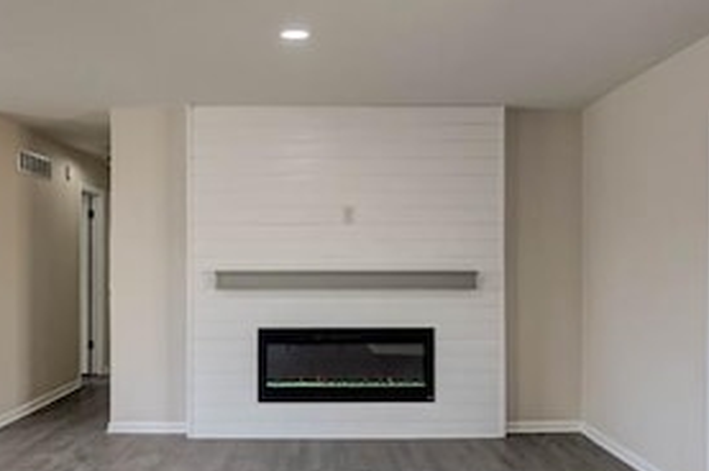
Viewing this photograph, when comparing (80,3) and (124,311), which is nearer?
(80,3)

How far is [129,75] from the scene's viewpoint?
5.71 metres

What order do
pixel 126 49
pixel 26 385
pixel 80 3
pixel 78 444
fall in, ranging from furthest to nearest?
pixel 26 385 → pixel 78 444 → pixel 126 49 → pixel 80 3

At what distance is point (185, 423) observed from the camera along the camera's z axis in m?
6.78

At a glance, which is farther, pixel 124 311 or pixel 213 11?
pixel 124 311

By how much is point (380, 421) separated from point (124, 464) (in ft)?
6.52

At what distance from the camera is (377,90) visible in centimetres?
615

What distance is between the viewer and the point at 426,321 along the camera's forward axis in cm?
673

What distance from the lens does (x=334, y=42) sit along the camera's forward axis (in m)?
4.85

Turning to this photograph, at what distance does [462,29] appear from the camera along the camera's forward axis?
4.59m

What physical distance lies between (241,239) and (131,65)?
1773mm

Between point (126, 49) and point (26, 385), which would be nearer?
point (126, 49)

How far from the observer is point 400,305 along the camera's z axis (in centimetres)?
676

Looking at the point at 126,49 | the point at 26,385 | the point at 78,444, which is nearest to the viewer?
the point at 126,49

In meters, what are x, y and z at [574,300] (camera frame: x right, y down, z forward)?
(1.74, 0.53, 6.98)

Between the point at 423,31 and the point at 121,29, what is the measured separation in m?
1.51

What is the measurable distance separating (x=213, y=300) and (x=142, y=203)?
0.96 metres

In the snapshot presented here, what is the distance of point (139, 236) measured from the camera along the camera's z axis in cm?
694

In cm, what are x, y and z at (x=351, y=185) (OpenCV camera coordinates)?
(-2, -36, 680)

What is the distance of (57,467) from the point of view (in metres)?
5.55

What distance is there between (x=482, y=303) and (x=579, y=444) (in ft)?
4.20

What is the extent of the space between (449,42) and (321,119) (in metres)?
2.13

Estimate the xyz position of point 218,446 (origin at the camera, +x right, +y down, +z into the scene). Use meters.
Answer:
(-0.99, 1.55, 6.33)
